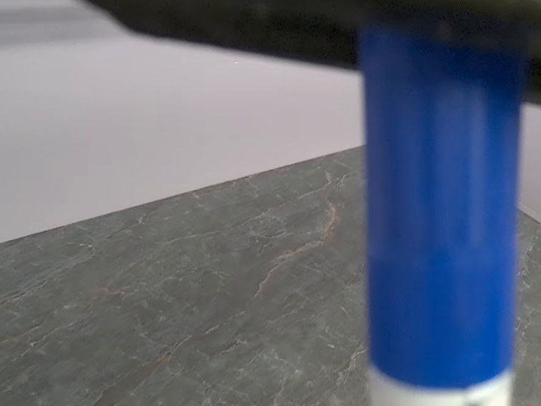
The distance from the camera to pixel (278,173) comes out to 66.0 centimetres.
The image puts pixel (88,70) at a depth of 52.7 centimetres.
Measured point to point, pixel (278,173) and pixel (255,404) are 32.9 centimetres apart.
